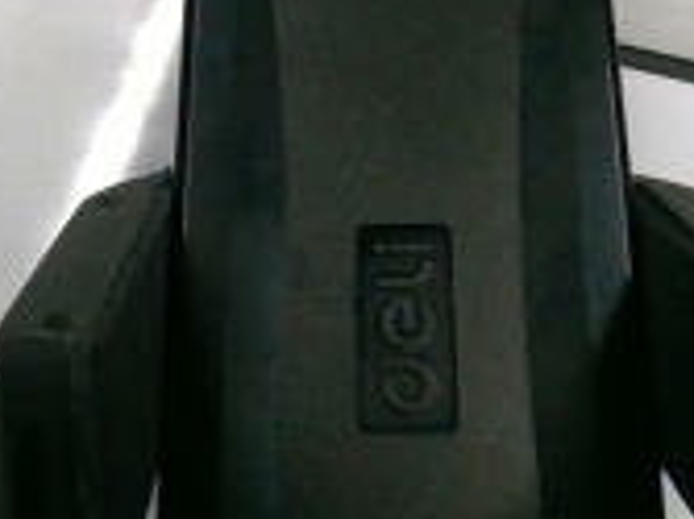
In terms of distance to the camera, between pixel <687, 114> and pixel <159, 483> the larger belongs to pixel <687, 114>.
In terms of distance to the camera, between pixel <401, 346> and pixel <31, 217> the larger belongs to pixel <31, 217>.
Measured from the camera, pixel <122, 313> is 7.3 centimetres away.
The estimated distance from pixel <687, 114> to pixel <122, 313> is 9.2 centimetres.
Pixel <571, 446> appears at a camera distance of 8.1 centimetres.
